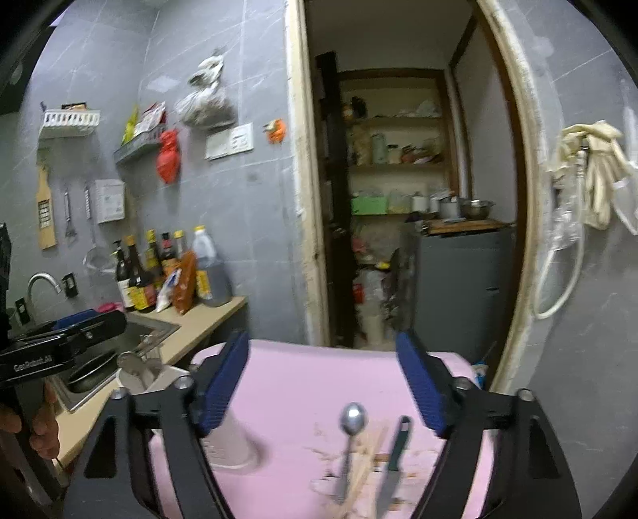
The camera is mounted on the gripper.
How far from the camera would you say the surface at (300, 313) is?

Looks like 76.8 cm.

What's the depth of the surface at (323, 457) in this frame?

Close to 25.6 cm.

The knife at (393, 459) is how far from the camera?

The camera is 23.6 cm from the knife at (393, 459).

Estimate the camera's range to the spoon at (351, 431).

29.0 cm, roughly.

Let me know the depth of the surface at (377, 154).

The depth is 172.0 cm.

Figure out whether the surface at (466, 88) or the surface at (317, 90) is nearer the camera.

The nearer one is the surface at (317, 90).

